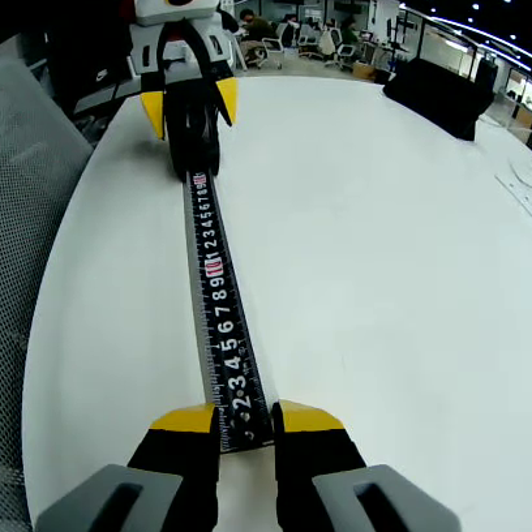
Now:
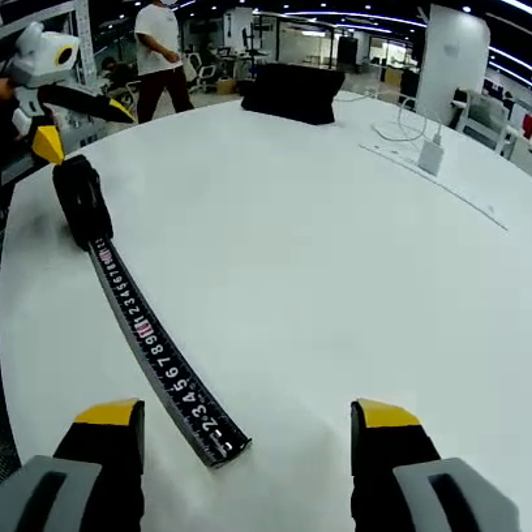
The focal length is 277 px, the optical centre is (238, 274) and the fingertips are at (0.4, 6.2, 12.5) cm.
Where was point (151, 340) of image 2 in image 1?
[217, 283]
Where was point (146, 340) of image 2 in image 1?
[211, 282]
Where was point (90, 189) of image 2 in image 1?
[205, 116]
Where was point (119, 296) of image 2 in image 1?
[199, 225]
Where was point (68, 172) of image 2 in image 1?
[183, 92]
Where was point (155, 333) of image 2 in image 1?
[224, 275]
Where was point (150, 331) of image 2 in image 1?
[219, 272]
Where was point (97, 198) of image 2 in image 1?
[210, 129]
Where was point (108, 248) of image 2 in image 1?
[206, 174]
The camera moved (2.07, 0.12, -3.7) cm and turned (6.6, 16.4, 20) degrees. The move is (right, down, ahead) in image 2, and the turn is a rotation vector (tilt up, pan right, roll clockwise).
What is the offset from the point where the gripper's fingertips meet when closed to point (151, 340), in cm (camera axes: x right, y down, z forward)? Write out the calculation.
Same point in image 1: (217, 283)
Lens distortion: too large to triangulate
Depth by eye ~ 17.0 cm
Right of the camera ~ -5.6 cm
Down from the camera ~ 4.3 cm
From the fingertips = (right, down, depth) - fingertips = (-5.6, 4.3, 17.0) - (0.4, 6.2, 12.5) = (-6.0, -1.9, 4.5) cm
Would the fingertips close on that exact spot? no
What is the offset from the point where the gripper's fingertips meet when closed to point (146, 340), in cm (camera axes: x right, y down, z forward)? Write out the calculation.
Same point in image 1: (211, 282)
Lens distortion: too large to triangulate
Depth by eye ~ 17.0 cm
Right of the camera ~ -6.0 cm
Down from the camera ~ 4.3 cm
From the fingertips = (right, down, depth) - fingertips = (-6.0, 4.3, 17.0) - (0.4, 6.2, 12.5) = (-6.4, -1.9, 4.5) cm
Would the fingertips close on that exact spot? no
